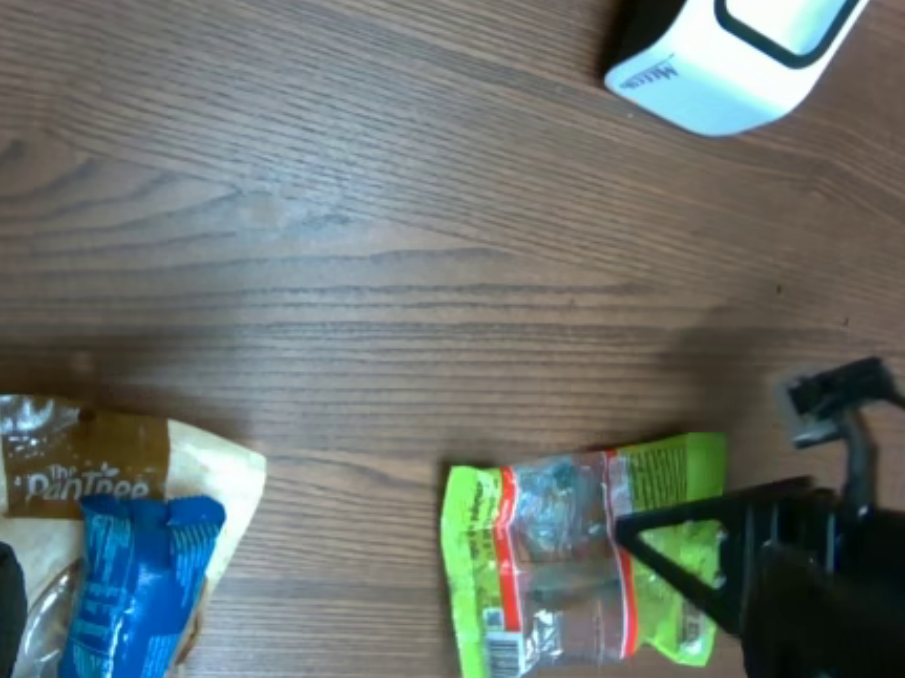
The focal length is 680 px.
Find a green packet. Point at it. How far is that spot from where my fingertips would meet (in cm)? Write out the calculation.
Where the fingertips would meet: at (366, 582), depth: about 9.5 cm
Green packet: at (559, 603), depth: about 39.6 cm
Forward = object depth - fingertip depth = 39.6 - 9.5 = 30.1 cm
Right of the fingertips: about 11.0 cm
Down from the fingertips: about 11.9 cm
Distance = sqrt(forward^2 + right^2 + down^2) = sqrt(30.1^2 + 11.0^2 + 11.9^2) = 34.2 cm
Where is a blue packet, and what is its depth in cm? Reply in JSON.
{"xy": [148, 536], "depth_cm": 26.1}
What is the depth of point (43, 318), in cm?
30.1
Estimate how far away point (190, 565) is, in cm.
26.6
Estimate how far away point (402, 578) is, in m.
0.381
